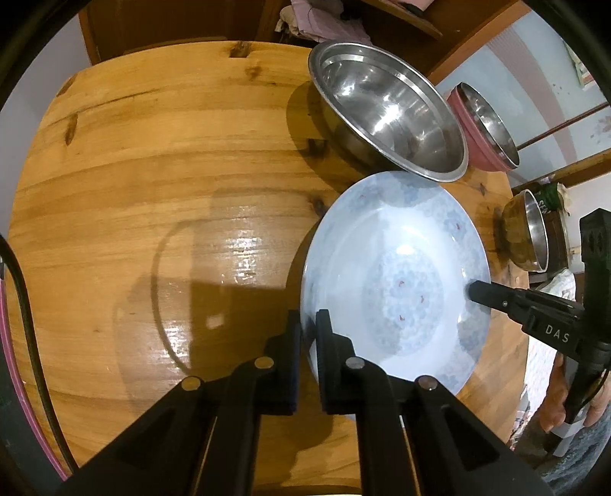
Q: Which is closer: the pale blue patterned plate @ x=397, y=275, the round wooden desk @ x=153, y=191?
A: It's the round wooden desk.
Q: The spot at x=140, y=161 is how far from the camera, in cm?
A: 12.3 cm, roughly.
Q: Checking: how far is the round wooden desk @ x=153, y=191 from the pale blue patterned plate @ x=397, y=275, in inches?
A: ~6.9 in
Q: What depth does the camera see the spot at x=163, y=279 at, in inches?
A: Around 4.7 in.
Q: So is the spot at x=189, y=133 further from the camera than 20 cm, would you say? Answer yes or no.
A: no
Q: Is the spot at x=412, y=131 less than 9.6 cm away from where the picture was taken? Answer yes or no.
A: no
